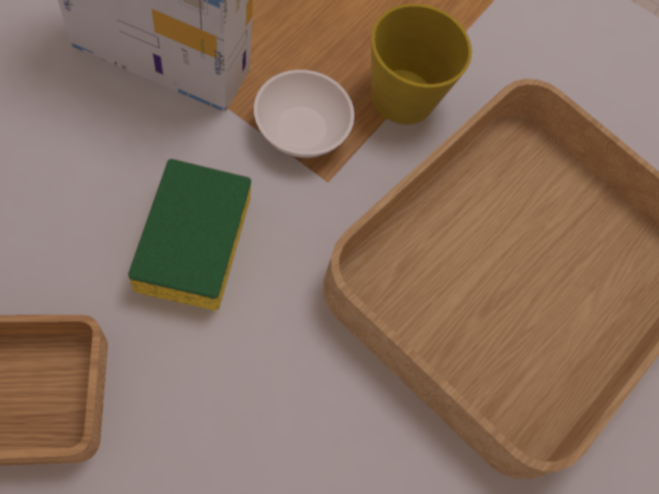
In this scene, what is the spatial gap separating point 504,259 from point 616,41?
0.307 m

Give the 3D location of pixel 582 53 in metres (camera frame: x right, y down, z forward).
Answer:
(0.269, -0.206, 0.766)

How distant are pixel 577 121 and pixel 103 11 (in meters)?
0.432

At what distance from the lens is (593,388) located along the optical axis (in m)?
0.614

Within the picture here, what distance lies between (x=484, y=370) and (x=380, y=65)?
277 mm

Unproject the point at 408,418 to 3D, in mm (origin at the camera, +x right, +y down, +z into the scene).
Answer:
(64, 139, 588)

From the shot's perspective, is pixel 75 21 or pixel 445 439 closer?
pixel 445 439

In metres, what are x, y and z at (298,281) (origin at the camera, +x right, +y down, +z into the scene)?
(-0.026, 0.030, 0.623)

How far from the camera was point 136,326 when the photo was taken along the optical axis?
23.26 inches

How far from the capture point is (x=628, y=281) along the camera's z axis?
0.659 meters

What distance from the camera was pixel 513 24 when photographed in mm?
769

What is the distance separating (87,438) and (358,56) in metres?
0.434

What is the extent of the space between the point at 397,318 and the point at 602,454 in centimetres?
20.3

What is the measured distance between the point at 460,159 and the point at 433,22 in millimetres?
129

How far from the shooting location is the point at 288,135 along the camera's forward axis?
26.56 inches

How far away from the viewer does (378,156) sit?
68.3cm

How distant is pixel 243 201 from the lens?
607 mm

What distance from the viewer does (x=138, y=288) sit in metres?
0.589

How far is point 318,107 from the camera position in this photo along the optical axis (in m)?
0.688
